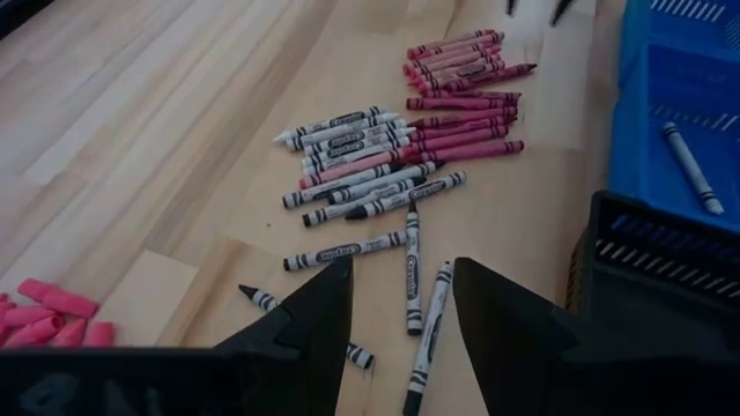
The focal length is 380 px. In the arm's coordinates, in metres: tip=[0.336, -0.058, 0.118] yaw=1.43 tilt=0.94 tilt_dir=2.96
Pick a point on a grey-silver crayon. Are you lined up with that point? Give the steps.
Grey-silver crayon: at (422, 364)
Where the gripper would land if lowered vertically: (380, 364)
Gap right in the image ≈ 0.023 m
Gap up in the image ≈ -0.002 m
Image right, in the arm's axes = (cos(yaw), sin(yaw)) = (cos(1.43), sin(1.43)) = (0.140, 0.990)
Image up, in the arm's axes = (-sin(yaw), cos(yaw)) = (-0.990, 0.140)
Move = gap right · image right + gap up · image up = 0.023 · (0.140, 0.990) + (-0.002) · (-0.990, 0.140) = (0.005, 0.022) m
Goal = tip + move = (0.336, -0.058) + (0.005, 0.022) = (0.341, -0.036) m
Distance to move = √(0.005² + 0.022²) = 0.023 m
Lined up (within 0.02 m)? 0.023 ≥ 0.02, so no
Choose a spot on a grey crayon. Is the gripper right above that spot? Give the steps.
Grey crayon: at (391, 240)
Where the gripper would land if lowered vertically: (380, 364)
Gap right in the image ≈ 0.008 m
Gap up in the image ≈ 0.074 m
Image right, in the arm's axes = (cos(yaw), sin(yaw)) = (cos(1.43), sin(1.43)) = (0.140, 0.990)
Image up, in the arm's axes = (-sin(yaw), cos(yaw)) = (-0.990, 0.140)
Move = gap right · image right + gap up · image up = 0.008 · (0.140, 0.990) + 0.074 · (-0.990, 0.140) = (-0.072, 0.018) m
Goal = tip + move = (0.336, -0.058) + (-0.072, 0.018) = (0.264, -0.040) m
Distance to move = √((-0.072)² + 0.018²) = 0.074 m
Lined up (within 0.02 m)? 0.074 ≥ 0.02, so no
